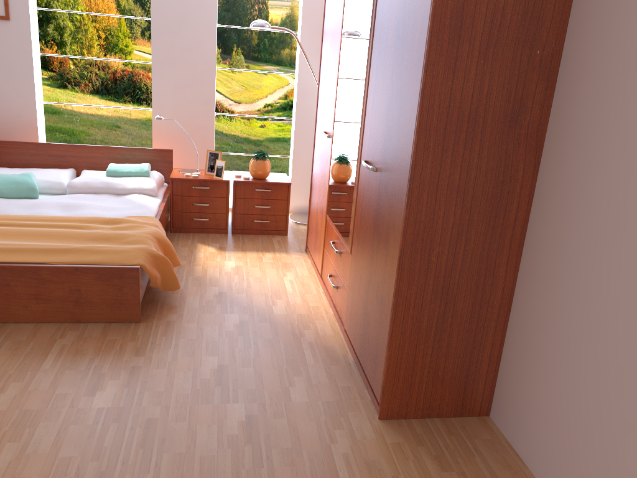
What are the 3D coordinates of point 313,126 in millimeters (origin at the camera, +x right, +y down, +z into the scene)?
(-41, -988, 4826)

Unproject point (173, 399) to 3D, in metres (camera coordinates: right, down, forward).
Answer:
(-0.57, 0.63, 2.17)

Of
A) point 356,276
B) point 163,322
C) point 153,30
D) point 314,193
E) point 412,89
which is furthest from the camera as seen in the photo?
point 153,30

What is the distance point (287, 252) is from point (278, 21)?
137 inches

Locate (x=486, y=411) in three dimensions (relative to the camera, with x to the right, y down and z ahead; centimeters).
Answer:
(68, 69, 222)

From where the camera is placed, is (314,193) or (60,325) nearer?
(60,325)

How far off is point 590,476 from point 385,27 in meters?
1.74

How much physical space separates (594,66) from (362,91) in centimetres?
108

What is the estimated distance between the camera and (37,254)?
106 inches

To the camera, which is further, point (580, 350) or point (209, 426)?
point (209, 426)

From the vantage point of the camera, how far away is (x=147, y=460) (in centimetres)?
184

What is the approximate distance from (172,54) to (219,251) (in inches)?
69.0

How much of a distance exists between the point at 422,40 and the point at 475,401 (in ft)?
4.56

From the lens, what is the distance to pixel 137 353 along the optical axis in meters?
2.49

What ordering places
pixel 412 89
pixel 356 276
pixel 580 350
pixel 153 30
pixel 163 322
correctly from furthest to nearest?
pixel 153 30, pixel 163 322, pixel 356 276, pixel 412 89, pixel 580 350

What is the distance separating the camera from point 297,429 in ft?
6.76

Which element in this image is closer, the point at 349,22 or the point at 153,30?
the point at 349,22

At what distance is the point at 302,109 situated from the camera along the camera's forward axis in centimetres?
477

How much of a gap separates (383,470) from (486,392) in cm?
58

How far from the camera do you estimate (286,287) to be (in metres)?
3.34

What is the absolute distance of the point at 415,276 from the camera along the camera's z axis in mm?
1983

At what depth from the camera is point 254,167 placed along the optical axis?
4.20 meters

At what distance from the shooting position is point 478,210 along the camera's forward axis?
1942mm
